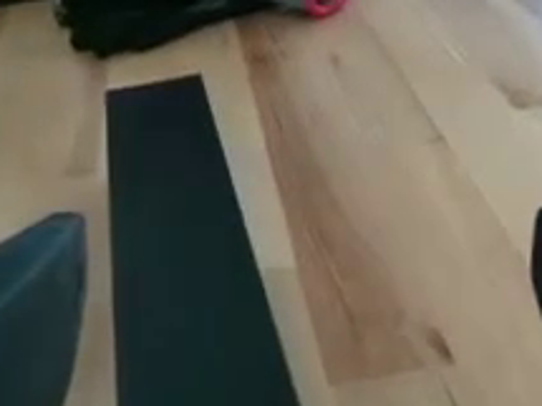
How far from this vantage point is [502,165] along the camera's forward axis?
0.335 meters

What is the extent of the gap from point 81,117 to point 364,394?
8.96 inches

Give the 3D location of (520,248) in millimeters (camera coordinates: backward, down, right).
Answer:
(-293, 15, 88)

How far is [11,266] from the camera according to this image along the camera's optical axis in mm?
85

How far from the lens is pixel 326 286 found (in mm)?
288

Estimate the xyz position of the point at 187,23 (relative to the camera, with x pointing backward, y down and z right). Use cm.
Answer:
(-47.5, -10.6, -4.9)

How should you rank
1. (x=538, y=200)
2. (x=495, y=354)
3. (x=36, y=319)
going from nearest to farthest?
(x=36, y=319) → (x=495, y=354) → (x=538, y=200)

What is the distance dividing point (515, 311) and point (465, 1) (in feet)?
0.883

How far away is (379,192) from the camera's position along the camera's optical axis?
329 mm

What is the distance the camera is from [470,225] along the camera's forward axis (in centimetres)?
30.7

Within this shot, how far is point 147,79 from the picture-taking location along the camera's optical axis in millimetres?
439

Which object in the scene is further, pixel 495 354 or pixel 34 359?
pixel 495 354

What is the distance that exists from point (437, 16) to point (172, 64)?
0.512 feet

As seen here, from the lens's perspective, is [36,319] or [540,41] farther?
[540,41]

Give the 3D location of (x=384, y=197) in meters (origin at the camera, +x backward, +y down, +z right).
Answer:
(-0.326, -0.003, 0.045)

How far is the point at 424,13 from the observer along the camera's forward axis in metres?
0.471

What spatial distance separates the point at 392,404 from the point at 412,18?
0.935 ft

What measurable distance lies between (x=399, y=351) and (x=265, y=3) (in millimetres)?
291

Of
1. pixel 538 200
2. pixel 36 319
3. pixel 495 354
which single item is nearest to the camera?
pixel 36 319

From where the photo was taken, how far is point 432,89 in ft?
1.292

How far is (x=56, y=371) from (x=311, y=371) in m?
0.169

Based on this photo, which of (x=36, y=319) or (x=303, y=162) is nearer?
(x=36, y=319)

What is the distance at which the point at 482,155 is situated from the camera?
0.344 meters
